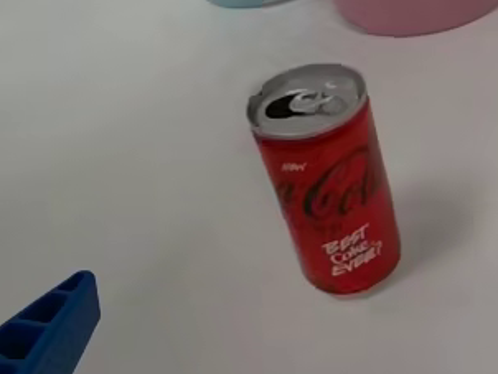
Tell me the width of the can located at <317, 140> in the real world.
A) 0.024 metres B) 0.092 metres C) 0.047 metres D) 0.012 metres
C)
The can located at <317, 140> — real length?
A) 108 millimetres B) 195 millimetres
A)
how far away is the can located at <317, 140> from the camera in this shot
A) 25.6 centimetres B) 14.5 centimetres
A)
